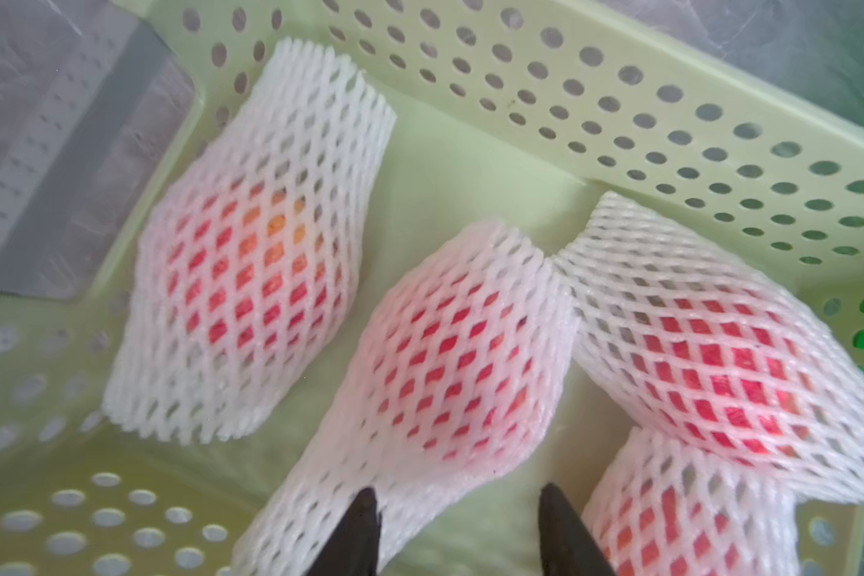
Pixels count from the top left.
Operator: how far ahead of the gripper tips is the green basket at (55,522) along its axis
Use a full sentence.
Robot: Along the tool axis, the green basket at (55,522) sits beyond the tool tip by 0.017 m.
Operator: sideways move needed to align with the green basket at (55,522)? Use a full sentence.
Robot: To be in line with the green basket at (55,522), the fingertips should slide 0.124 m to the left.
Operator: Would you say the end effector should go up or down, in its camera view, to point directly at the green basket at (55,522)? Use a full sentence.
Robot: Judging by the wrist camera, the tool tip reaches alignment with the green basket at (55,522) by moving down.
